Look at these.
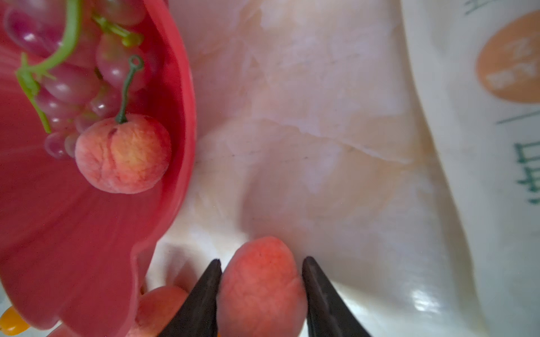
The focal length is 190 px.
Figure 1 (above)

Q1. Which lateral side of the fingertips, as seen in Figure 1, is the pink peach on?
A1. Left

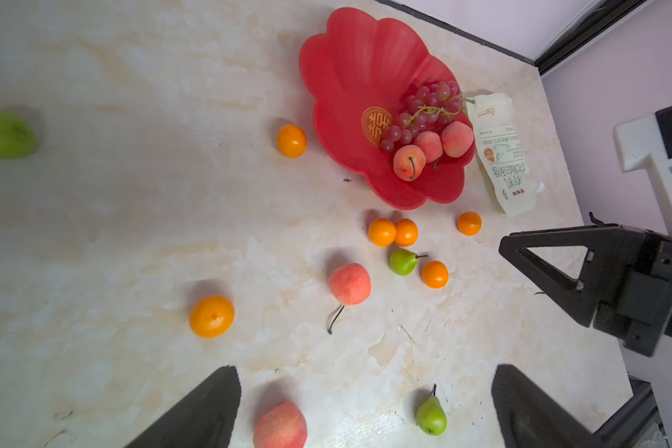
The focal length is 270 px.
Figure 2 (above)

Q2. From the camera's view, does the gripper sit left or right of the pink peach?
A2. Left

